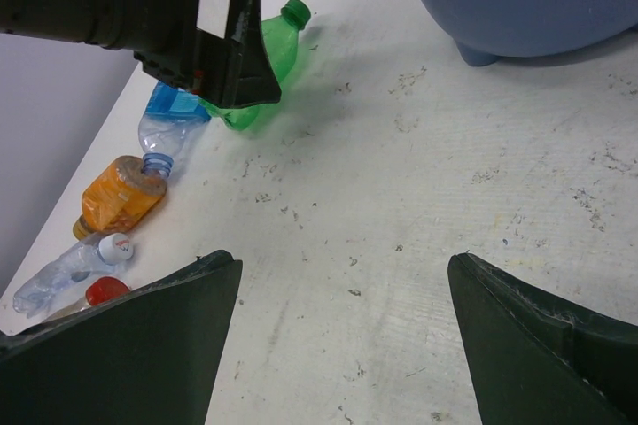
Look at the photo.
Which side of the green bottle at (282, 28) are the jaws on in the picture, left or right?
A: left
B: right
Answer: B
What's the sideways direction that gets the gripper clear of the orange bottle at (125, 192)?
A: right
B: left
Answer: A
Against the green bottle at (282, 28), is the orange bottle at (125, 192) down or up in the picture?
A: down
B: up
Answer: A
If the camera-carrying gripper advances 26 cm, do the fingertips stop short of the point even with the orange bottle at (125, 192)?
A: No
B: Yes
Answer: A
